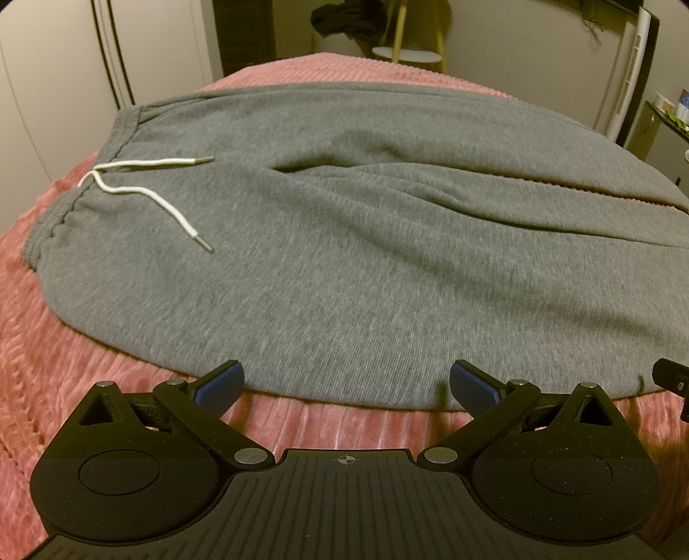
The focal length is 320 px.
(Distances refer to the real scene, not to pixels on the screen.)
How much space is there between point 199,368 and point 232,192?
0.577ft

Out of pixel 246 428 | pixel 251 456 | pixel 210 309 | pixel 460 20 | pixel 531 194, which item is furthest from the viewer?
pixel 460 20

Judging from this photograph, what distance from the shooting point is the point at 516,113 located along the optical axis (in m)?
0.436

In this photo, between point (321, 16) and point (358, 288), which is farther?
point (321, 16)

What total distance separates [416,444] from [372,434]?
0.081 ft

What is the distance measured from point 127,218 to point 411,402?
30.0cm

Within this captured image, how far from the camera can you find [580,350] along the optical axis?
0.612 ft

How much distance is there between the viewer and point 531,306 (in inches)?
8.31

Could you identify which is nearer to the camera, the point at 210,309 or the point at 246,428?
the point at 246,428

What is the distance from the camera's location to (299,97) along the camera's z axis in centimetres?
43.5

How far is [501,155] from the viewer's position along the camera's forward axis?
32.5 cm

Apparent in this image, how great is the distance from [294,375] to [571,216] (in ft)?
1.041

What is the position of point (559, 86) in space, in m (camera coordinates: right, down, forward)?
(1.343, -1.255, 1.436)

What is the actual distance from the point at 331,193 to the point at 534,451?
24.5 centimetres

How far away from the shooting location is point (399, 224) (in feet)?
0.818

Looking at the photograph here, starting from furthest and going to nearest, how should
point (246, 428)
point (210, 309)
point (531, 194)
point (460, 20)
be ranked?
point (460, 20) > point (531, 194) > point (210, 309) > point (246, 428)

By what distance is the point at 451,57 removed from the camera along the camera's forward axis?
1.701 m

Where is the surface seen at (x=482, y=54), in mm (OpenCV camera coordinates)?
(873, -1498, 1580)

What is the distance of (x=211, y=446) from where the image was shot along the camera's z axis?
0.203 ft

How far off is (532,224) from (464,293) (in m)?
0.122

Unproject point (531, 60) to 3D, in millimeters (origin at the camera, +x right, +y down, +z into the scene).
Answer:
(1154, -1407, 1424)

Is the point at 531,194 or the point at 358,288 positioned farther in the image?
the point at 531,194

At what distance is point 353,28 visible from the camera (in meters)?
1.552
